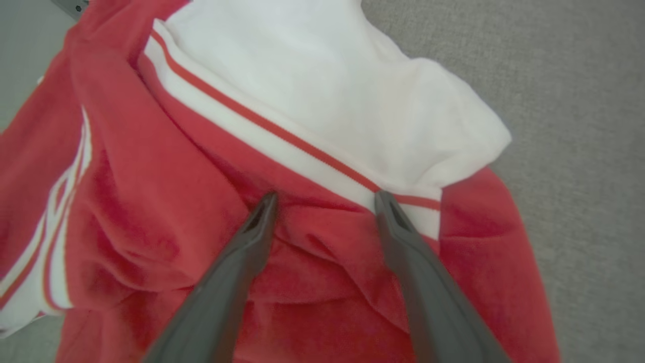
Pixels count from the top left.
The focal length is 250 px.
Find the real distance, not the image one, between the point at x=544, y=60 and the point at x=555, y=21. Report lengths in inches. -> Somewhere around 0.8 inches.
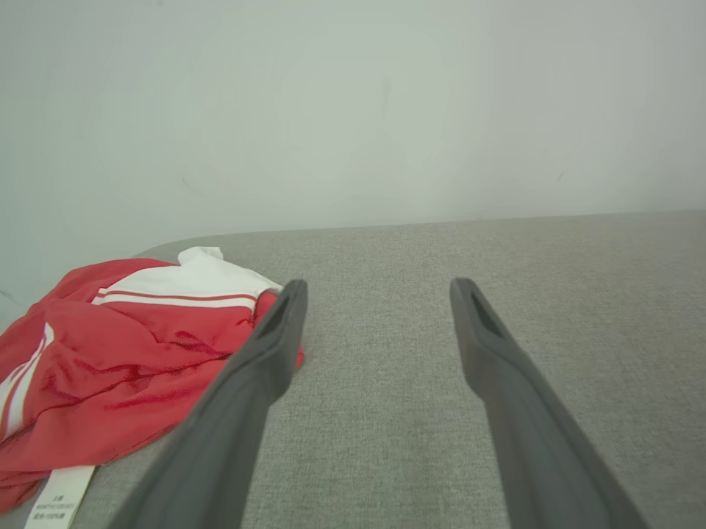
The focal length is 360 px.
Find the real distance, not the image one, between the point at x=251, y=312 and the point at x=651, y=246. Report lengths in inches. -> Somewhere around 14.4 inches.
